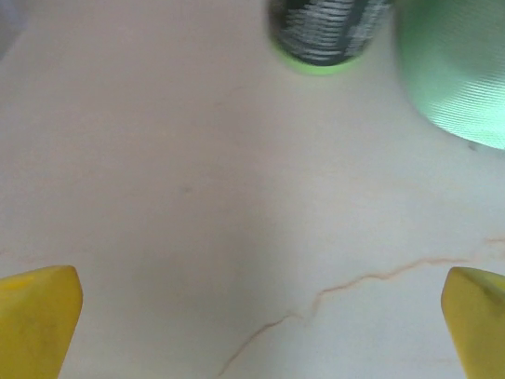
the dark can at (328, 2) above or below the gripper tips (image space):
above
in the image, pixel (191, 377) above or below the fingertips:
below
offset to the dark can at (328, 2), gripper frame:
2 centimetres right, 6 centimetres up and 6 centimetres forward
